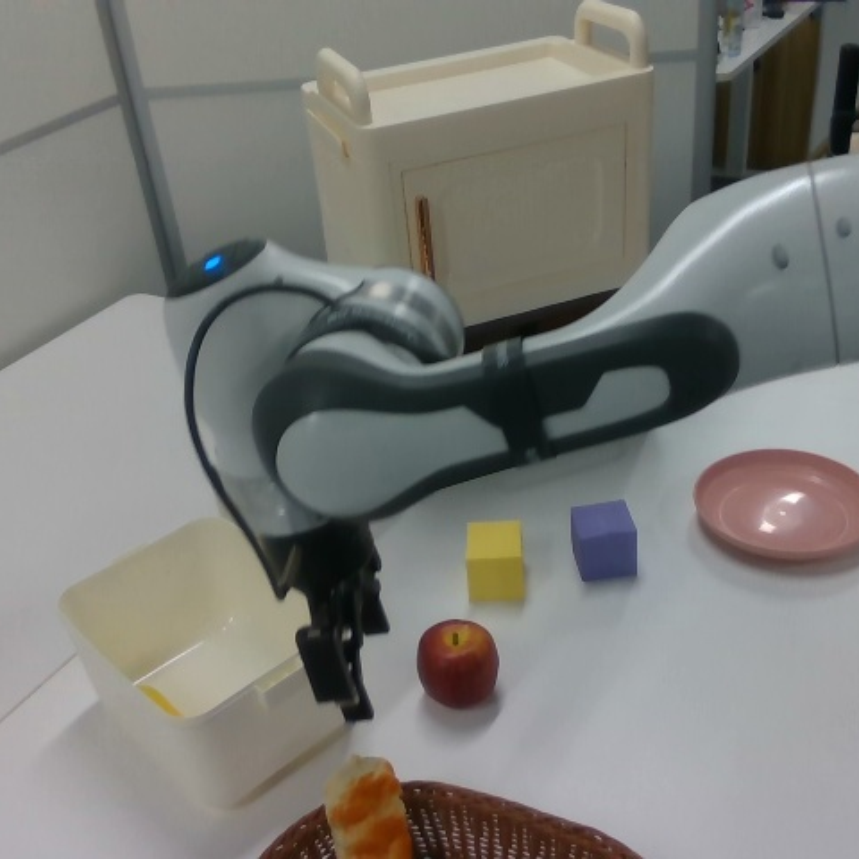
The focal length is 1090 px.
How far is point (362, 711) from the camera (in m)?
0.786
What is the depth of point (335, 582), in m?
0.748
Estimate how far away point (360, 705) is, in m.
0.785
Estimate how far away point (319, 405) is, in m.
0.561
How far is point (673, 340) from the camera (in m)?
0.539
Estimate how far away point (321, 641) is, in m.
0.731
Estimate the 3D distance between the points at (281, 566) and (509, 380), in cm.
26.9
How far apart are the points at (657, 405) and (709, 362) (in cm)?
3.4
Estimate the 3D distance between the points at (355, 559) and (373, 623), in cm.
13.8
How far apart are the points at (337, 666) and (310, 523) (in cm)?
10.4
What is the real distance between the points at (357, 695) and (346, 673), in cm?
4.0
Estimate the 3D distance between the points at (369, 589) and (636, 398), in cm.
35.8
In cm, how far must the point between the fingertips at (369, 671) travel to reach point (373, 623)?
4.5
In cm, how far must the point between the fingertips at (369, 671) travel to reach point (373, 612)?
4.8
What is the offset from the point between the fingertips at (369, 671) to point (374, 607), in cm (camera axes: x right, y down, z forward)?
0.3, -4.6, 2.2
